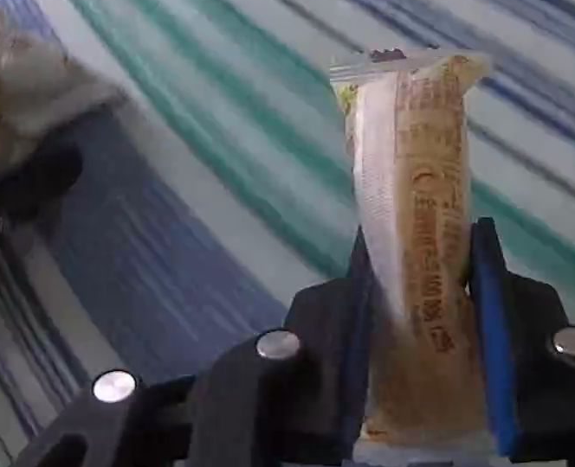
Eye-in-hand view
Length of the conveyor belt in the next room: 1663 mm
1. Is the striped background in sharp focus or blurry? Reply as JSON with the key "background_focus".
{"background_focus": "blurry"}
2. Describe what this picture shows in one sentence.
A dark gripper holds a long, pale, crinkly wrapped packet upright in front of blurry striped fabric in white, green and blue.
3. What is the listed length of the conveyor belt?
The conveyor belt is listed as 1663 mm long.
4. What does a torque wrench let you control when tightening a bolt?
It lets you control how much torque is applied to the bolt.
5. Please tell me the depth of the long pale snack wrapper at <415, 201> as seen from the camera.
Depth: 9.8 cm.
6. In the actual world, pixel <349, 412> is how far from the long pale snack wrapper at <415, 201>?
The distance is about 4.3 cm.
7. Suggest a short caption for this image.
Gripper holding a wrapped packet
